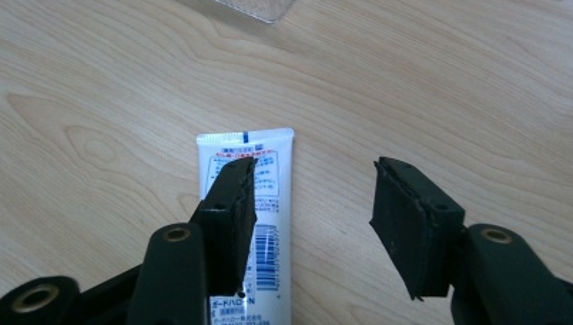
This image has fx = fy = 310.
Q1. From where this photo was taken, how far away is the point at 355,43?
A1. The depth is 233 millimeters.

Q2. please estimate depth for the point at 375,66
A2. Maybe 225 millimeters.

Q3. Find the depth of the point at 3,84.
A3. It's 230 millimeters away.

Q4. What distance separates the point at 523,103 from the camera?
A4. 210 millimeters.

